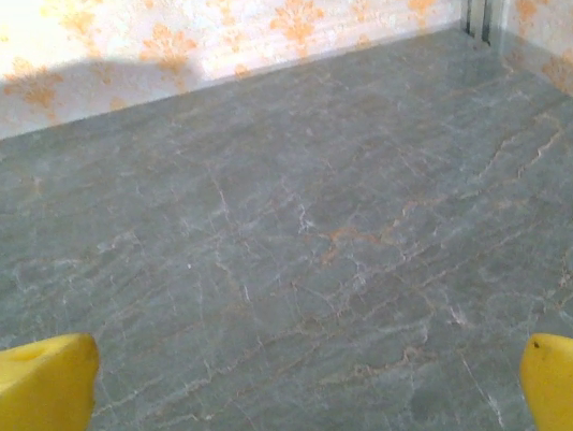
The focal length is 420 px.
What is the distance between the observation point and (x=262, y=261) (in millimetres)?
241

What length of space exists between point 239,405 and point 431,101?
0.889 feet

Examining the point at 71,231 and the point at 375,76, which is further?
the point at 375,76

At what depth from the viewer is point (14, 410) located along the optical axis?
2.84 inches

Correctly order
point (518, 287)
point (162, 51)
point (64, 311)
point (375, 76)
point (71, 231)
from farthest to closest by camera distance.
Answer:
point (162, 51) → point (375, 76) → point (71, 231) → point (64, 311) → point (518, 287)

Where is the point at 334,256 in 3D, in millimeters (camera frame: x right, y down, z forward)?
(27, 22, 233)

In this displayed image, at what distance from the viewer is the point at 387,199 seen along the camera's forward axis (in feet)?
0.849

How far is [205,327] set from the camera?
21.6 cm

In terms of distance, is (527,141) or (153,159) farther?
(153,159)

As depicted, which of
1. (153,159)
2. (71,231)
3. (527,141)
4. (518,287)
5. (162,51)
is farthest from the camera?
(162,51)

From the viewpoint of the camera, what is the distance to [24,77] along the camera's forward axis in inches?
17.17

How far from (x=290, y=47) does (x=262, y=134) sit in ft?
0.554

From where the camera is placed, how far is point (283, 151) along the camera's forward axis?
1.056ft

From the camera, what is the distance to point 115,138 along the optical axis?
39.3 centimetres

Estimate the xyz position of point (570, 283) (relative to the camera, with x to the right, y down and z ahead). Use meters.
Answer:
(0.134, 0.032, 0.191)

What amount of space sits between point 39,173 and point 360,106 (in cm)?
28.2

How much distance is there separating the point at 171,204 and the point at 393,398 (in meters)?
0.196

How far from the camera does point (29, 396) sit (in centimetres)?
7.6

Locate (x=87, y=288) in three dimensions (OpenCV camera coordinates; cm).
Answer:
(-11.6, 4.2, 25.3)

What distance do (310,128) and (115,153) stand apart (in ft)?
0.566

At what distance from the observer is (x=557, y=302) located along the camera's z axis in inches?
7.28

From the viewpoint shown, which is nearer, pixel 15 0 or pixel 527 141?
pixel 527 141

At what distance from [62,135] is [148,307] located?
268mm
